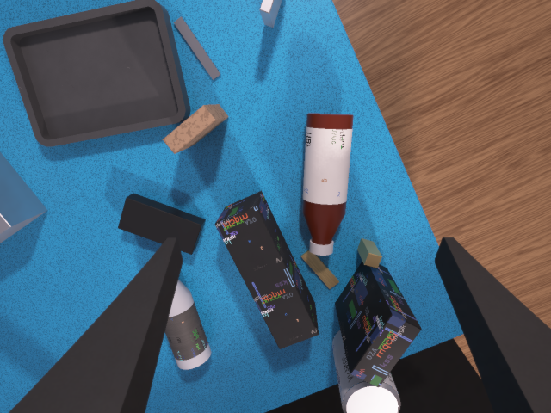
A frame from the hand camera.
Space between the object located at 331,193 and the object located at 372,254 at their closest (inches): 1.4
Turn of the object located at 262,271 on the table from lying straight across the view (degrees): 65
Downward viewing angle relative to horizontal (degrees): 75
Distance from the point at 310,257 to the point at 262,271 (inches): 3.8
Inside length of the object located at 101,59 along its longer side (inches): 6.8
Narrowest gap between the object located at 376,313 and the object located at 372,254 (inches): 0.3
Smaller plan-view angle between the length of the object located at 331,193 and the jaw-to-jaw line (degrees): 88
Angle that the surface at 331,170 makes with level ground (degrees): 8
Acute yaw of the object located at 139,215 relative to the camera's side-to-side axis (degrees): 21
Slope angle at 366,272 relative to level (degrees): 90
